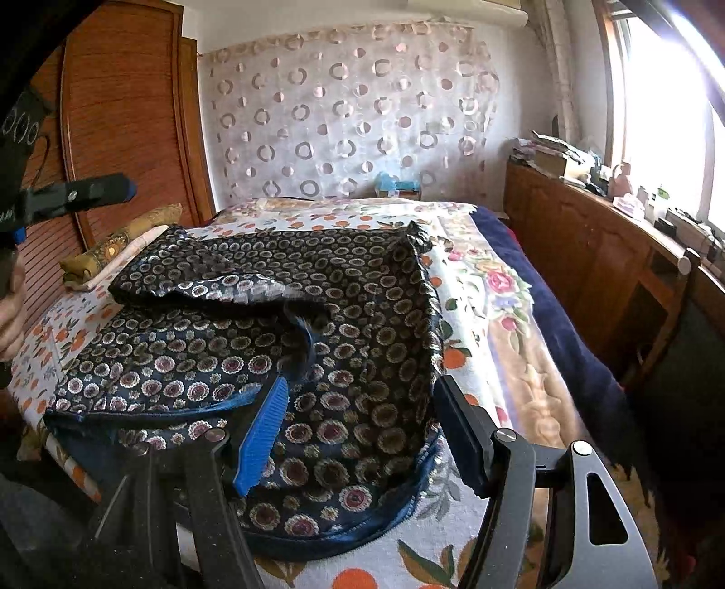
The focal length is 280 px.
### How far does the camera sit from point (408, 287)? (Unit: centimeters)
23.9

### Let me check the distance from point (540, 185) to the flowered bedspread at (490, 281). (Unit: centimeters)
114.7

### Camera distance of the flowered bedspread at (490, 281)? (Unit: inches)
31.5

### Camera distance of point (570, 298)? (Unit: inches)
46.6

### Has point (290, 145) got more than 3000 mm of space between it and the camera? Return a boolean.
false

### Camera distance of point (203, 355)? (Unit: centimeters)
19.8

